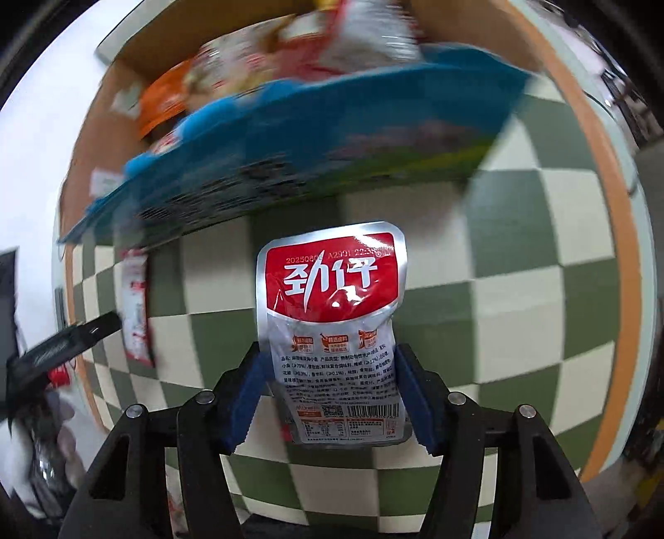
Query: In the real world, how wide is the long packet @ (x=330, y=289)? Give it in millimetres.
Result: 57 mm
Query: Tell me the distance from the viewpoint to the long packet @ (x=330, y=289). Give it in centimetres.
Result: 10.2 cm
